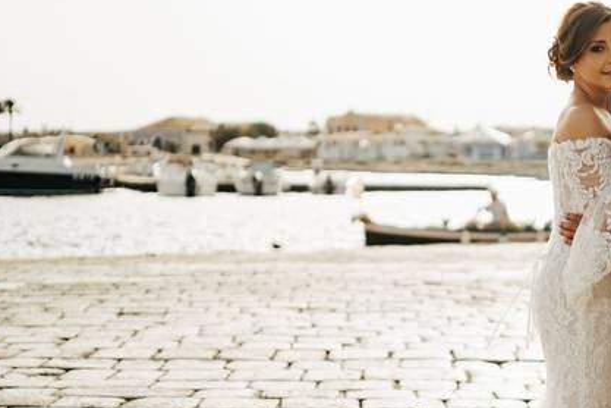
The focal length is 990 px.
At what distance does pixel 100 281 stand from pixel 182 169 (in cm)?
6642

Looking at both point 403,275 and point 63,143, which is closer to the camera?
point 403,275

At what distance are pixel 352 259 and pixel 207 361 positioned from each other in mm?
8746

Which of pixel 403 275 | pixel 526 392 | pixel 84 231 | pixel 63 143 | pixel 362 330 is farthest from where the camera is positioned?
pixel 63 143

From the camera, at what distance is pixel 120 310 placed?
942 cm

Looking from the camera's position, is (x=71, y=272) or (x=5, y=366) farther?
(x=71, y=272)

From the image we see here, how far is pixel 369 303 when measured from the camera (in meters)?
9.84

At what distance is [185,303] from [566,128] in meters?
7.63

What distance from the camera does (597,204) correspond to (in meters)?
2.61

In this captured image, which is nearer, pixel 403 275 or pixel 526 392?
pixel 526 392

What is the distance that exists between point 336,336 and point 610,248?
5.30 meters

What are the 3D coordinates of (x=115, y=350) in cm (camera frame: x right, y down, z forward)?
(-134, 105, 728)

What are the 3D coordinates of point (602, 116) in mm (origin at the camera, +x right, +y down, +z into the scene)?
(829, -247, 2704)

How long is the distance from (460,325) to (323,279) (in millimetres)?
3990

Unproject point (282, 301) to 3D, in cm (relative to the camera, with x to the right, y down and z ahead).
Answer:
(-23, 99, 1008)

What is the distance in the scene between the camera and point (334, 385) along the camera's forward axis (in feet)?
19.6

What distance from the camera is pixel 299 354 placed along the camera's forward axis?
703cm

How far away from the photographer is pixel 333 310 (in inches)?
367

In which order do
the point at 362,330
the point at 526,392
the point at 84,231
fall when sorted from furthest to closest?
the point at 84,231, the point at 362,330, the point at 526,392

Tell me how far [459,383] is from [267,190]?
239 ft

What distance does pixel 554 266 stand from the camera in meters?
2.77

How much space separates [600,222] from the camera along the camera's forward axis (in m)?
2.58

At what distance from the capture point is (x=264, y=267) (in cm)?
1396
